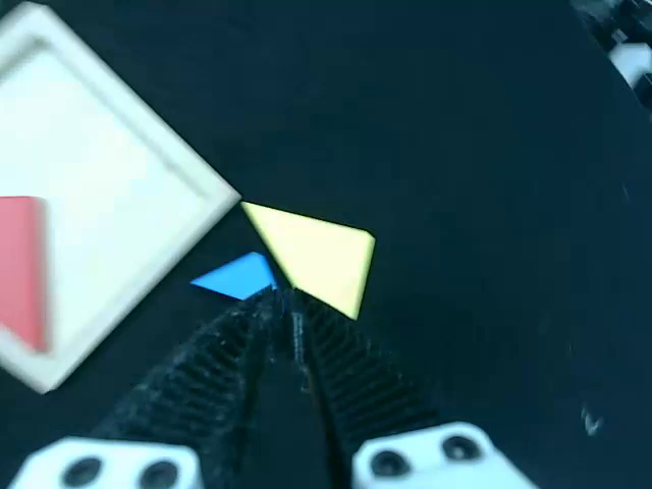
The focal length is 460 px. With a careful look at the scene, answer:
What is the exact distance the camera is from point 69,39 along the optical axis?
0.677 feet

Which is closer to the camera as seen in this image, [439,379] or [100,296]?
[100,296]

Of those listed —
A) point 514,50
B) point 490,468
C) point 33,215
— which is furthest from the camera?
point 514,50

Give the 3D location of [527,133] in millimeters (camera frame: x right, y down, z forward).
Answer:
(126, -63, 282)

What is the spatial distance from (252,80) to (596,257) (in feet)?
0.784

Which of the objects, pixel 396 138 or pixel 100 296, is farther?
pixel 396 138

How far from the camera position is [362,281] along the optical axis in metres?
0.252

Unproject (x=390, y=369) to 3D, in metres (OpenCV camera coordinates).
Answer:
(0.015, 0.028, 0.099)

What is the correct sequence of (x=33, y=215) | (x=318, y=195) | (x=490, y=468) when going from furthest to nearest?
(x=318, y=195) > (x=33, y=215) > (x=490, y=468)

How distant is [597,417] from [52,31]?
1.227ft

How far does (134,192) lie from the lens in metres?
0.217

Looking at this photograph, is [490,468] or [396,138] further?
[396,138]

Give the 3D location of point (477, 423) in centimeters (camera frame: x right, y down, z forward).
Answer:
(9.3, 10.9, 27.4)

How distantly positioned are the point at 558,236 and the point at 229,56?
221mm

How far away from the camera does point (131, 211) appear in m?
0.216

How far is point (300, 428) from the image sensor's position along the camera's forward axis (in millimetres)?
242

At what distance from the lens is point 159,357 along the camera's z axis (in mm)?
224

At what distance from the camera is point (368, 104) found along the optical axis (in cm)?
25.3

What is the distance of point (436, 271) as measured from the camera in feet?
0.872

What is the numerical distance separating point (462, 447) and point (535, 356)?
0.236m

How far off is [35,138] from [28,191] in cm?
2.4

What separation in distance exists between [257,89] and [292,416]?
0.555 feet

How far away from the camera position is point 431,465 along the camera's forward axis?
7.4cm
